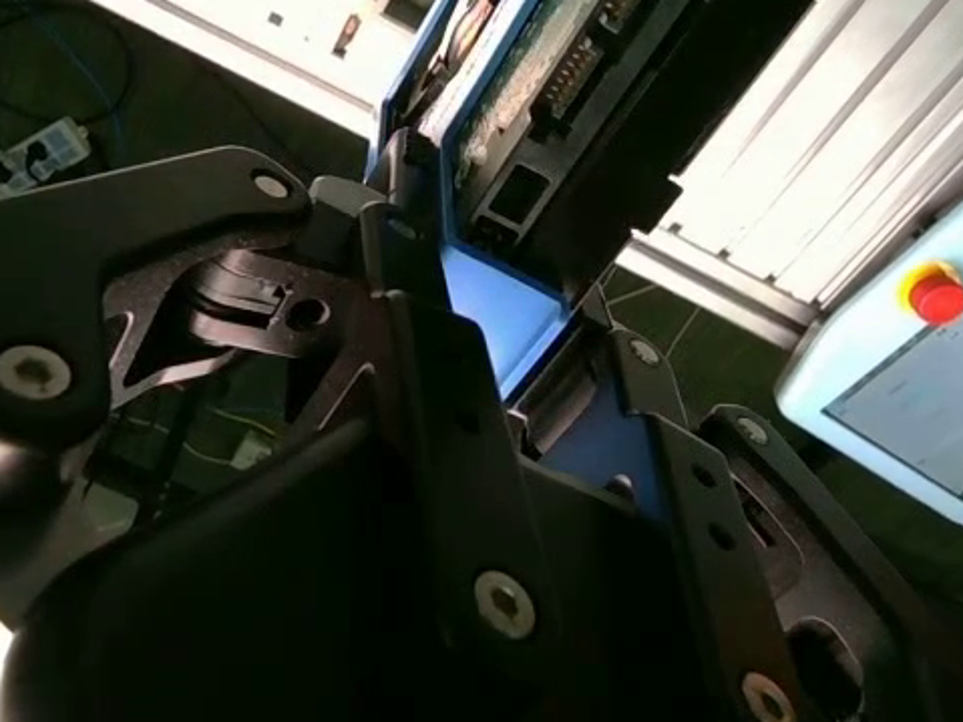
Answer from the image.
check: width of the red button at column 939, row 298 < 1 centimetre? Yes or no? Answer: no
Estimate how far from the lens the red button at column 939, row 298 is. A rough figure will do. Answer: 0.47 metres
